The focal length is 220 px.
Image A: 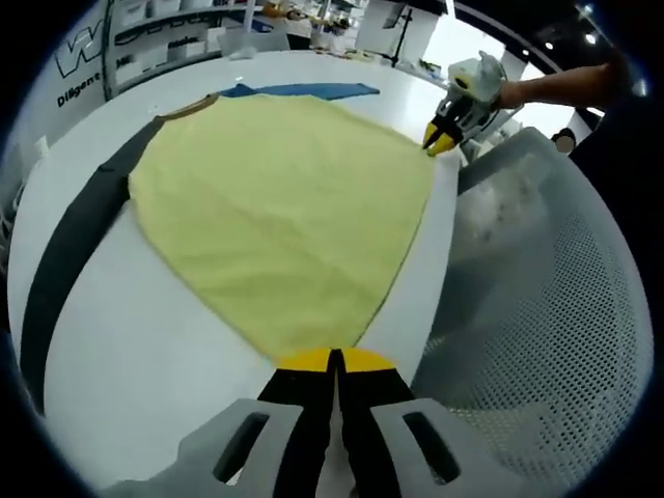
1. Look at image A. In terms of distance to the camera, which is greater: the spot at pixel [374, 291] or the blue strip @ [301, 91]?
The blue strip @ [301, 91].
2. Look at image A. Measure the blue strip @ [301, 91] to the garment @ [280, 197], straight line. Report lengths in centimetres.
Approximately 36.1cm.
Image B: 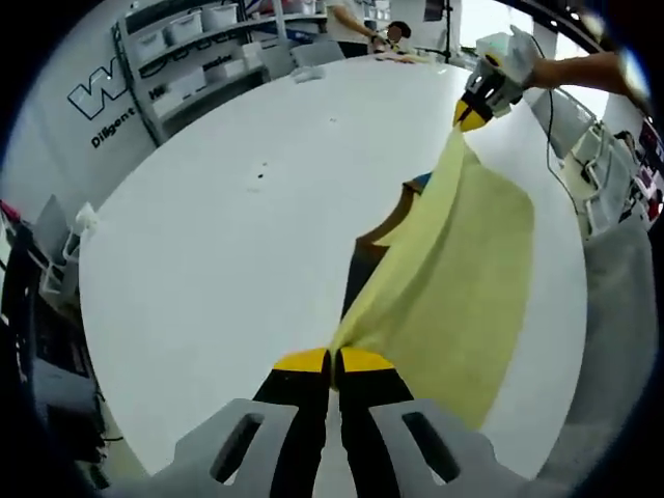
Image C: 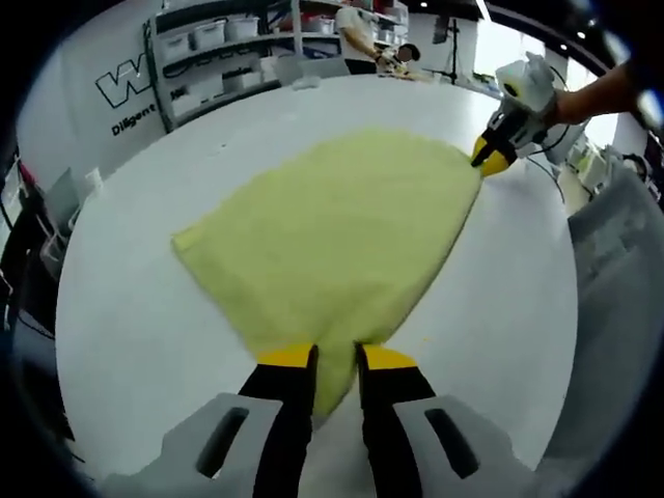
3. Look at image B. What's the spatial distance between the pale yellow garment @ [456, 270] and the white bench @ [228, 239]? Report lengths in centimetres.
Approximately 27.3cm.
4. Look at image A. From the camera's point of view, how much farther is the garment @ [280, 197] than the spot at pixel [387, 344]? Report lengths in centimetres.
Approximately 5.4cm.
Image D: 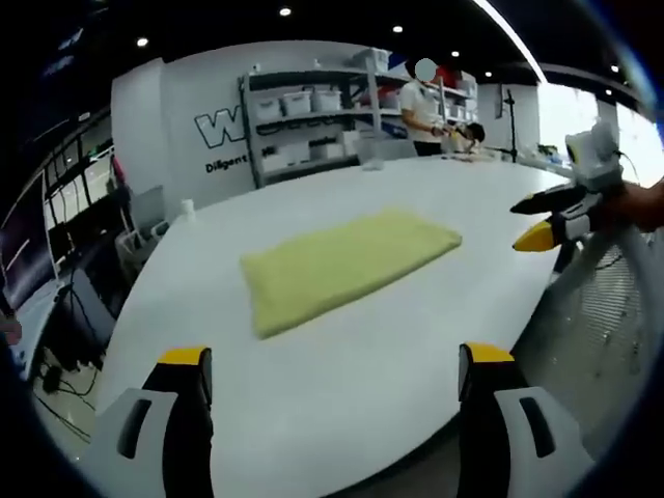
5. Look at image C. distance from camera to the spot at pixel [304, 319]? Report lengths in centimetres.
Approximately 13.0cm.
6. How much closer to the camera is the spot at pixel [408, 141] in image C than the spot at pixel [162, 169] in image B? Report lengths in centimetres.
11.9cm.
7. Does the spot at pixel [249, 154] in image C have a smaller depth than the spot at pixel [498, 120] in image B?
Yes.
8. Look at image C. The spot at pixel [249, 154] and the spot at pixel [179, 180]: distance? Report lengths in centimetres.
Approximately 12.9cm.
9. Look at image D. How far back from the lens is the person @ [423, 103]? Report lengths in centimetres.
Approximately 140.6cm.
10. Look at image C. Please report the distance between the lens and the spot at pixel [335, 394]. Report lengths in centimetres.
Approximately 10.1cm.
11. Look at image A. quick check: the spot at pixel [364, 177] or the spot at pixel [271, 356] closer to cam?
The spot at pixel [271, 356].
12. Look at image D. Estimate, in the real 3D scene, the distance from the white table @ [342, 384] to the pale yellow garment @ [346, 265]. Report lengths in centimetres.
Approximately 19.7cm.
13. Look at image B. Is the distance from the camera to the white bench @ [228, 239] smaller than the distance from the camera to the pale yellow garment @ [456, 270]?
No.
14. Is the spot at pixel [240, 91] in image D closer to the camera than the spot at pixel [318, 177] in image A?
No.
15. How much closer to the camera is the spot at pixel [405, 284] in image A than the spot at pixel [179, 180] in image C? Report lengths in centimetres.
12.2cm.
